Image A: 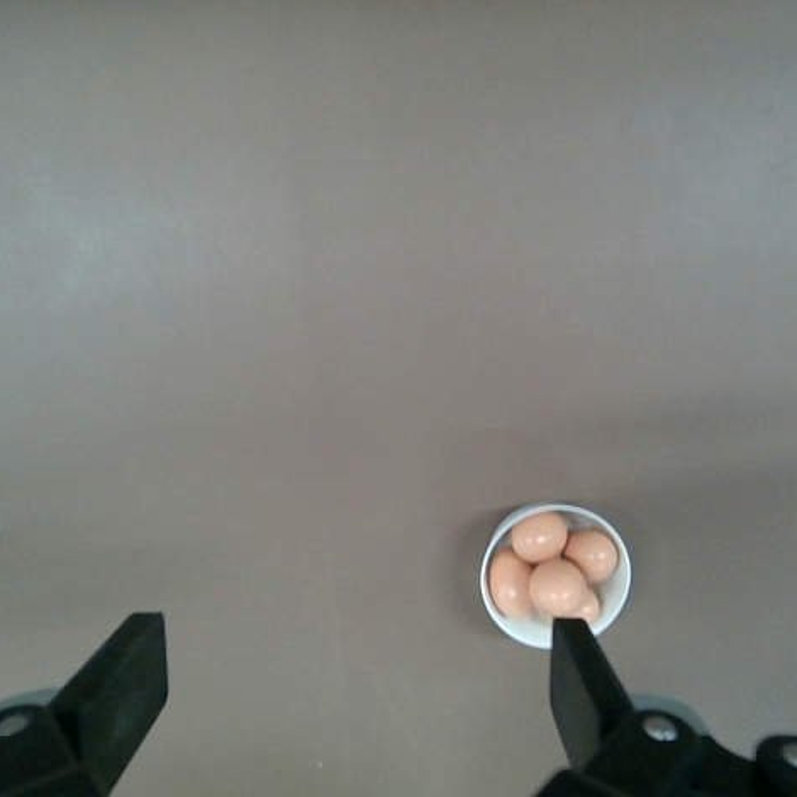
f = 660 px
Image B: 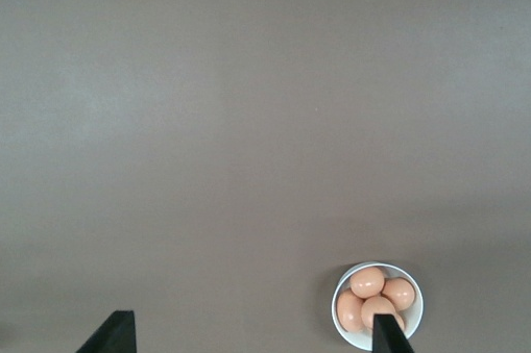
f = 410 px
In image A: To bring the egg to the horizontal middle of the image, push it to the left.
